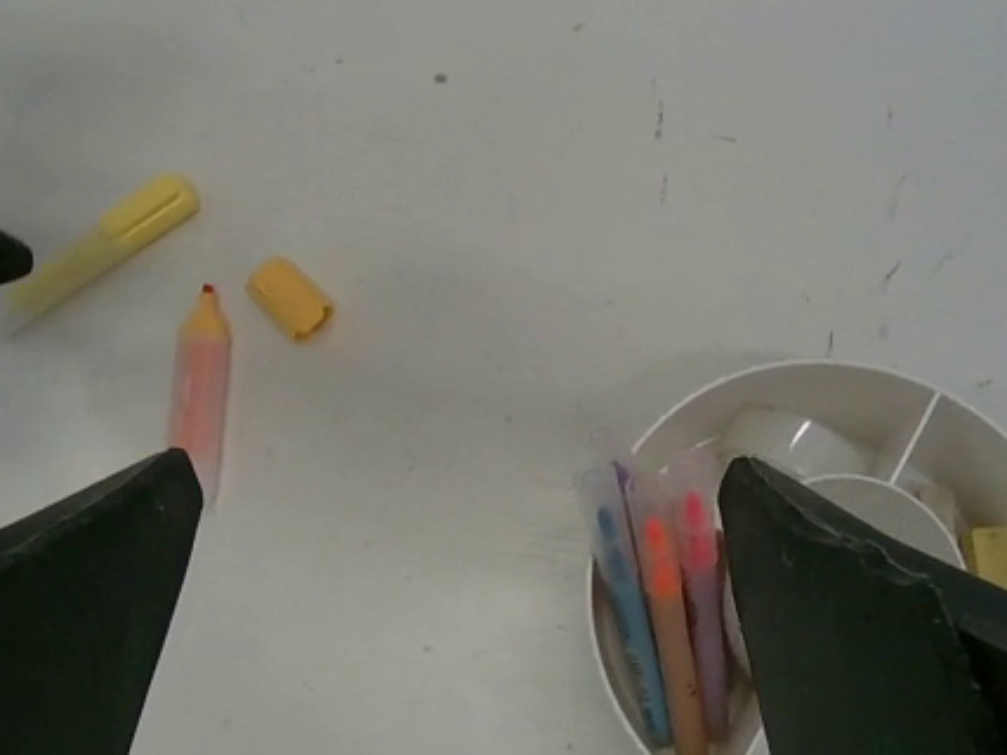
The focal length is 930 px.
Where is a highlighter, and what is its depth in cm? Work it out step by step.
Pixel: (161, 204)
Edges: (8, 307), (193, 184)
Apparent size = √((193 − 8)² + (307 − 184)²) = 222 px
True size ≈ 10.9 cm
Depth = focal length × true size / apparent size = 930 × 10.9 / 222 = 45.7 cm
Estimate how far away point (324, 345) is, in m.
0.426
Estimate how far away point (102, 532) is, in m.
0.116
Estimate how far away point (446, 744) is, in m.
0.366
